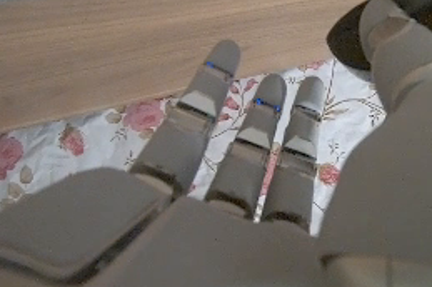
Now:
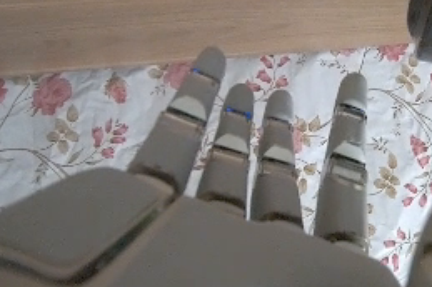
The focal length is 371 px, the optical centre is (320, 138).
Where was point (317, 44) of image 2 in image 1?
[284, 62]
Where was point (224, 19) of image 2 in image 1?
[178, 51]
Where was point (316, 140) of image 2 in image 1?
hidden
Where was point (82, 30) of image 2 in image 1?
[22, 85]
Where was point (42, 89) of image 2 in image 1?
out of view
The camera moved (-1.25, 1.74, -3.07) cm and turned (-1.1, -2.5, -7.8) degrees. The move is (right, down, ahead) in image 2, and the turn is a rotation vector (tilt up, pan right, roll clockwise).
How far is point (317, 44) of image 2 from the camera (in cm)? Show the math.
Match in image 1: (284, 62)
Lens distortion: small, but non-square pixels can throw off triangulation
Estimated depth: about 62.6 cm
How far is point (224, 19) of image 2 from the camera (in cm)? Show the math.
Match in image 1: (178, 51)
Lens distortion: small, but non-square pixels can throw off triangulation
Estimated depth: about 52.3 cm
